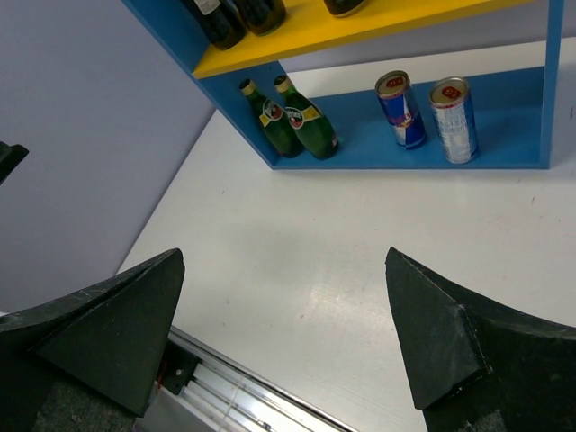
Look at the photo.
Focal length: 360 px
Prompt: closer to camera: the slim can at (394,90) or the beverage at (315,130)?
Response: the slim can

